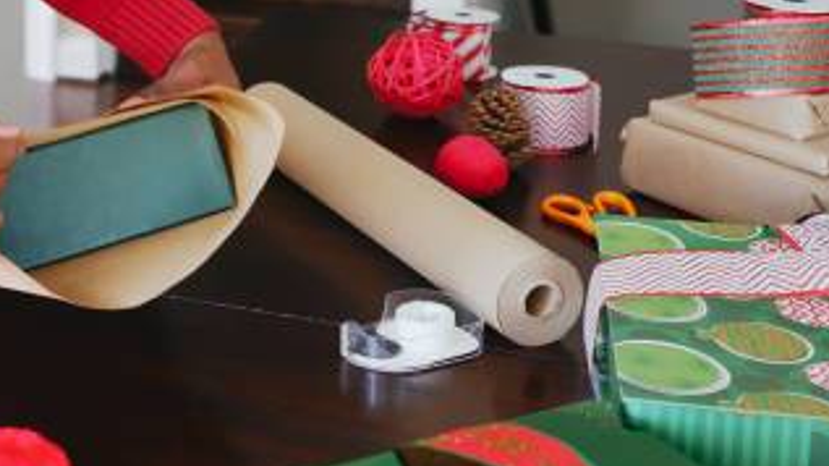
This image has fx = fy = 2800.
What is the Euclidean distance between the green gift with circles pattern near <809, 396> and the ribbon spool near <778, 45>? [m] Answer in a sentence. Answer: The green gift with circles pattern near <809, 396> and the ribbon spool near <778, 45> are 0.47 m apart.
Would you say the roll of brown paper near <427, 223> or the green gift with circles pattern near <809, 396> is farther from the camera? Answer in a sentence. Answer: Checking the roll of brown paper near <427, 223> against the green gift with circles pattern near <809, 396>, the farther from the camera turns out to be the roll of brown paper.
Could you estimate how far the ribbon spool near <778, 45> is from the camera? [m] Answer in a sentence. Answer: The camera sees the ribbon spool near <778, 45> at a depth of 1.85 m.
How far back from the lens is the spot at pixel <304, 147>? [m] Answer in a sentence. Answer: The camera is separated from the spot at pixel <304, 147> by 1.96 m.
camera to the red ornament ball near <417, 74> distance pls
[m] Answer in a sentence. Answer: The red ornament ball near <417, 74> sits 2.11 m from the camera.
